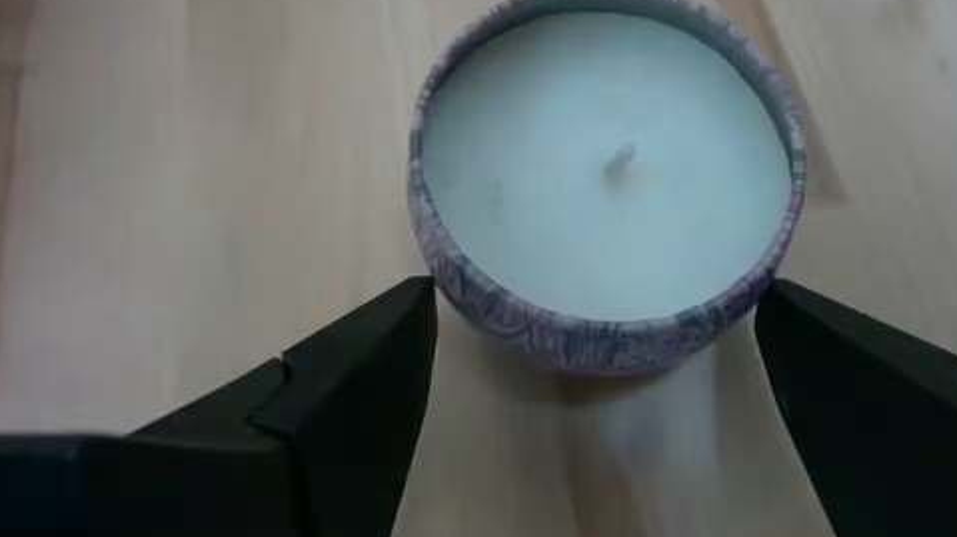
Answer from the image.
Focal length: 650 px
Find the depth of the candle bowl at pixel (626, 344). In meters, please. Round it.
0.09 meters
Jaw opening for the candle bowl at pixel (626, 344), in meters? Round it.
0.06 meters
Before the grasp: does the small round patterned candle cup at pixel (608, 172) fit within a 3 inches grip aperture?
yes
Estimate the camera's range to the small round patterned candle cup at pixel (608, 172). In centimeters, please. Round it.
10 centimeters
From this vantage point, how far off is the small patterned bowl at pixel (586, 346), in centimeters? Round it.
9 centimeters
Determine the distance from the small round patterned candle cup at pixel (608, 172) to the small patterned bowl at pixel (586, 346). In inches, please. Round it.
1 inch
